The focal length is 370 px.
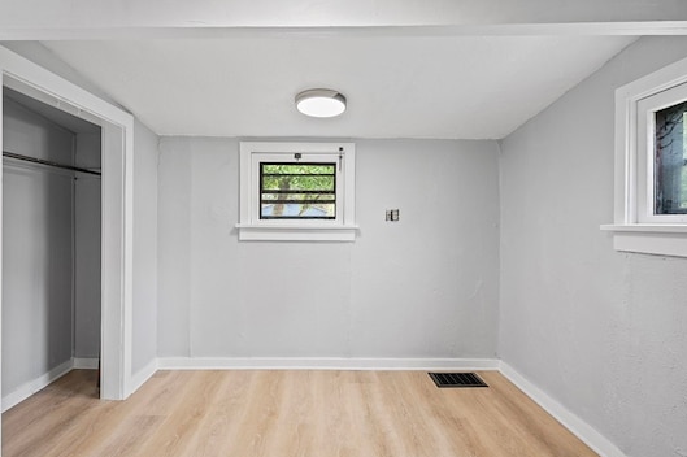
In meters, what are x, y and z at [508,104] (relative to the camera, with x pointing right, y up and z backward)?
(1.09, 0.83, -2.54)

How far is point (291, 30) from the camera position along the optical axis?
1284mm

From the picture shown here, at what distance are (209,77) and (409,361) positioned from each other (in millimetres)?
2620

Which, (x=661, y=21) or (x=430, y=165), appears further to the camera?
(x=430, y=165)

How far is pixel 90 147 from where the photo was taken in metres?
2.93

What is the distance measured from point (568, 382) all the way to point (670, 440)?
668 mm

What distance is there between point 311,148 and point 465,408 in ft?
7.25

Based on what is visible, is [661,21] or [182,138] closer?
[661,21]

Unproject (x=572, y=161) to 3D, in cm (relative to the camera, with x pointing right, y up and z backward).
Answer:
(135, 40, -230)

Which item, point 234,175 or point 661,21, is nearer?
point 661,21

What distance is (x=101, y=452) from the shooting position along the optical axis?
6.16 feet

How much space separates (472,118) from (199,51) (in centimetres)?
192

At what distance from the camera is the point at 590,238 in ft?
7.06

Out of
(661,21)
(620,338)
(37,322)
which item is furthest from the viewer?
(37,322)

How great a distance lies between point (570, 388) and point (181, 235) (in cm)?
292

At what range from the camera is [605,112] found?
2.03 metres

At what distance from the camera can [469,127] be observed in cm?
294

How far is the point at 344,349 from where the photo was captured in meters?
3.13

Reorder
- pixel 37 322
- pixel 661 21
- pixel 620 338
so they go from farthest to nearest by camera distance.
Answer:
pixel 37 322, pixel 620 338, pixel 661 21

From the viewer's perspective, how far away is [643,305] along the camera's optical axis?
1.81 meters

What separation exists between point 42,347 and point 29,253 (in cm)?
71

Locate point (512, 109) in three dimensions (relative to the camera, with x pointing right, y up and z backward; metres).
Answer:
(1.15, 0.82, -2.62)

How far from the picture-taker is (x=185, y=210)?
3008 mm
